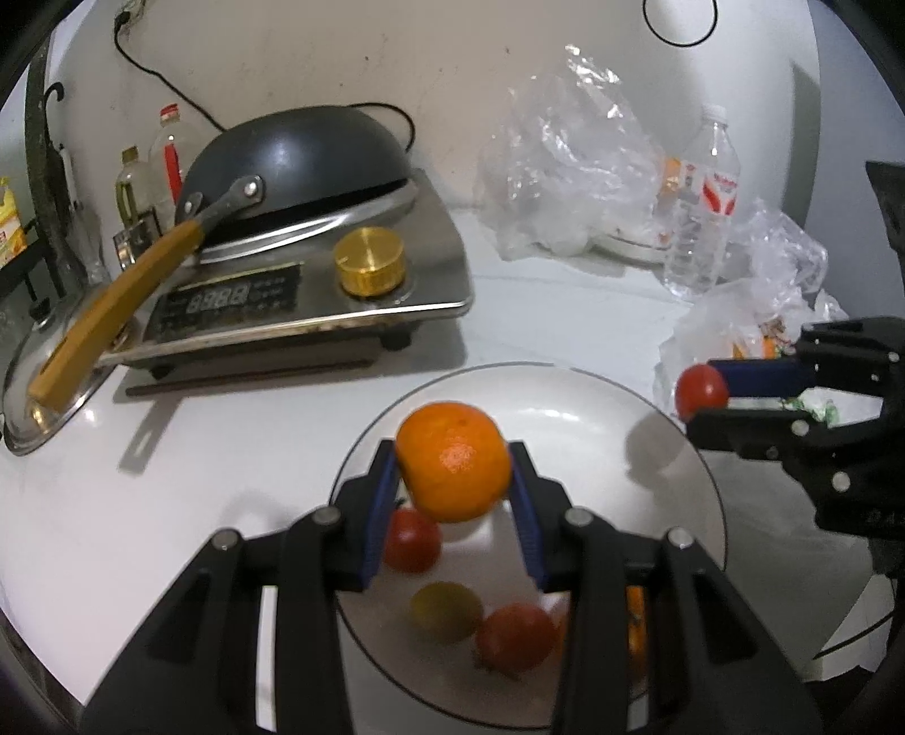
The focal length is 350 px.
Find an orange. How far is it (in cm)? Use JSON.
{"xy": [451, 448], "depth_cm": 9.8}
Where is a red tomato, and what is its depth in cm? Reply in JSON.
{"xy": [702, 386], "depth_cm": 11.2}
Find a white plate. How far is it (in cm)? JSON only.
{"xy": [623, 463], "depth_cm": 16.4}
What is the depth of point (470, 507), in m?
0.096
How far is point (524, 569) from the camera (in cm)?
12.9
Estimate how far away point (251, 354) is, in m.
0.236
